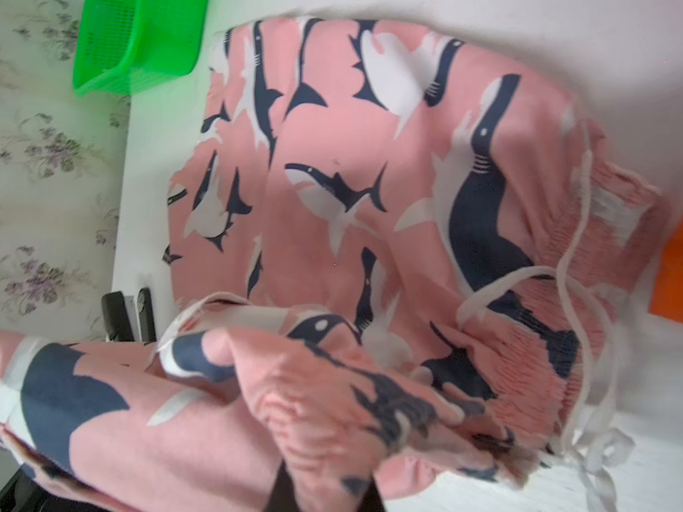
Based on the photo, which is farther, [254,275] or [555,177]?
[254,275]

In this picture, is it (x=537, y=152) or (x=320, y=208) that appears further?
(x=320, y=208)

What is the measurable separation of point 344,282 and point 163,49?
0.419 m

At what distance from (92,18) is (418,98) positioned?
74.6 centimetres

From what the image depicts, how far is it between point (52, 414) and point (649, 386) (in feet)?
0.768

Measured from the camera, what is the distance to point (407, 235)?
0.249 m

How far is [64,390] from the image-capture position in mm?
117

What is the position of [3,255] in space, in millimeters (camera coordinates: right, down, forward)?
(-596, -2, 613)

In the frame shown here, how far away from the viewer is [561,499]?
0.197m

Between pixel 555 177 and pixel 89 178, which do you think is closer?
pixel 555 177

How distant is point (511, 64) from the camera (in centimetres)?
21.0

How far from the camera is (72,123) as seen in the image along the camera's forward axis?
68.5cm

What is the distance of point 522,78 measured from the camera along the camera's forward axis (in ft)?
0.668

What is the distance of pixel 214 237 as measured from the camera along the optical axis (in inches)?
16.26

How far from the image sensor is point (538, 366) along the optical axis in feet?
0.612

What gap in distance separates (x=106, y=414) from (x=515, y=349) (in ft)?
0.574

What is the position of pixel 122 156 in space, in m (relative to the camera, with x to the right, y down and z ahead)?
(-0.468, -0.198, 0.749)

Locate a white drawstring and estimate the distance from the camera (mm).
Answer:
(588, 372), 177 mm
